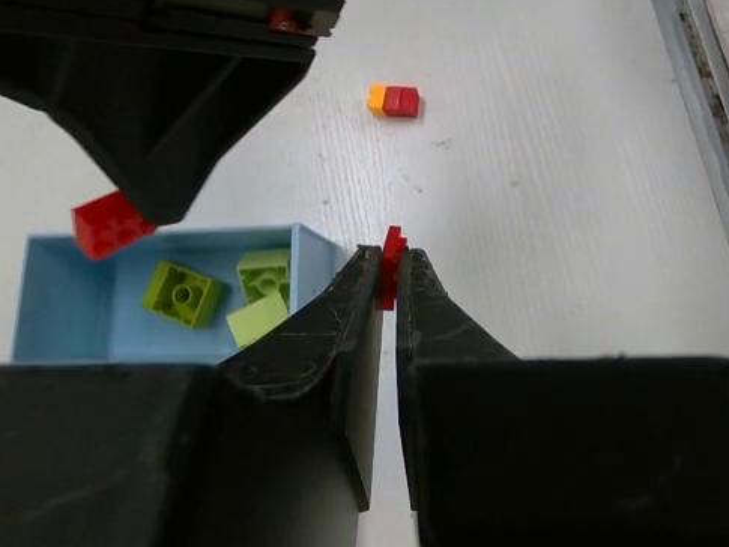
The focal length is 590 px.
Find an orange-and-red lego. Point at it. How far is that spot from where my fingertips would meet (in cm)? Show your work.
Where the fingertips would meet: at (388, 260), depth: about 14.9 cm
Orange-and-red lego: at (396, 101), depth: about 38.6 cm
Ahead = object depth - fingertip depth = 38.6 - 14.9 = 23.7 cm
Right of the fingertips: about -0.4 cm
Down from the fingertips: about -7.8 cm
Total distance = sqrt(ahead^2 + right^2 + down^2) = sqrt(23.7^2 + (-0.4)^2 + (-7.8)^2) = 25.0 cm
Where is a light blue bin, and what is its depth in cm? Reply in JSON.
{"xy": [54, 301], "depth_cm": 35.8}
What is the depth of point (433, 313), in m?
0.098
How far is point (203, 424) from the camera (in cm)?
3.8
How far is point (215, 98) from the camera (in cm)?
16.4
